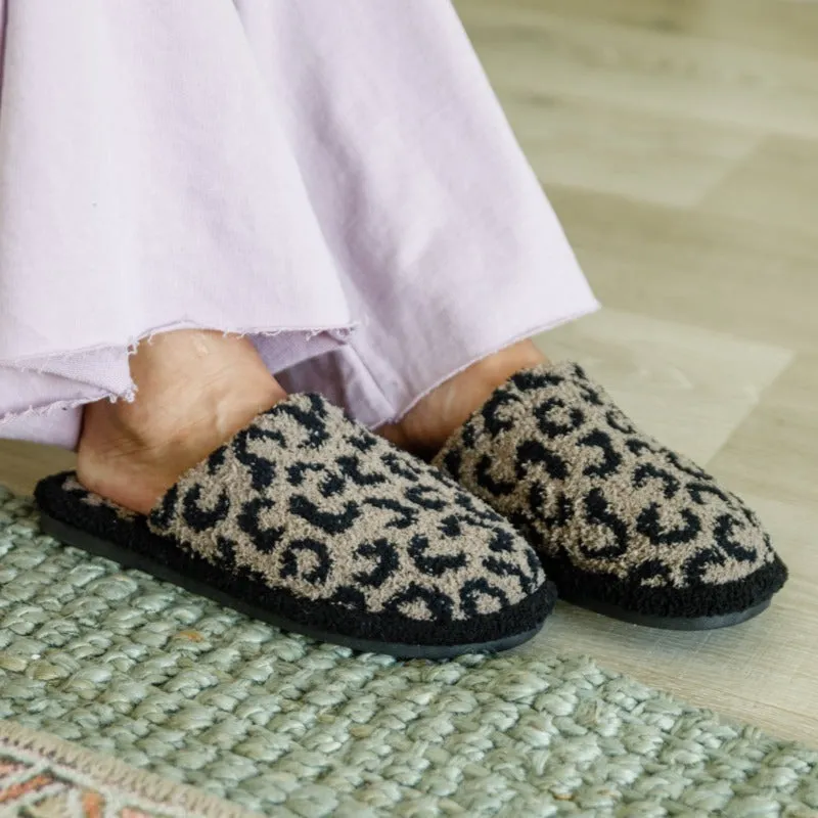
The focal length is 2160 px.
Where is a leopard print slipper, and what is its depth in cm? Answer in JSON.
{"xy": [326, 538], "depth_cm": 100.4}
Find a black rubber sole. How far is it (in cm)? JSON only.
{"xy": [265, 614], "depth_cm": 102.5}
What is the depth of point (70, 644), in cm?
100.2
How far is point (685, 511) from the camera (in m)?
1.029
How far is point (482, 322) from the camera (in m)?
1.108
